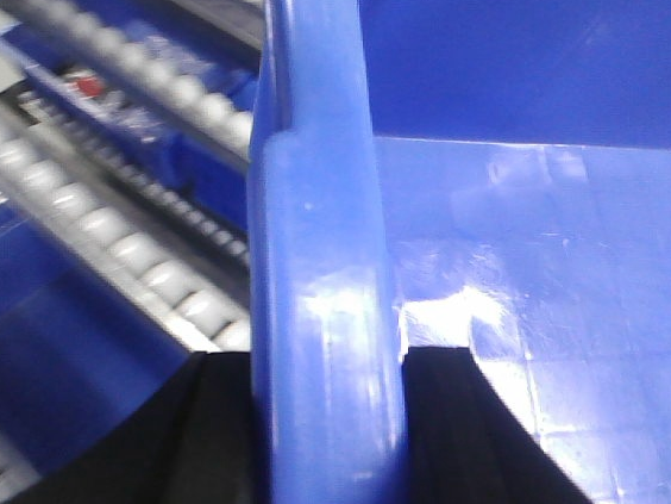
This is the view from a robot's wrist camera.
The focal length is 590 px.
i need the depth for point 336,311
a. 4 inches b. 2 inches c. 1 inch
a.
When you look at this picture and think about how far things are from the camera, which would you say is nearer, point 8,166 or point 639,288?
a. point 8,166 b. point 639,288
b.
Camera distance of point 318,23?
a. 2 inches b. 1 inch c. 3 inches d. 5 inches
d.
